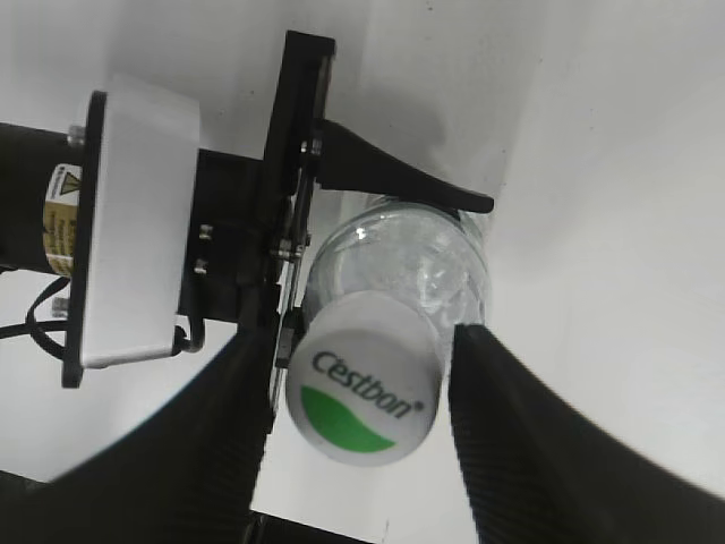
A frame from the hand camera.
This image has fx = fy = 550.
Does the cap stretch wider than 0.5 in? Answer yes or no. -> Yes
Estimate the distance from the camera to the bottle. Report lengths in inches. -> Roughly 4.3 in
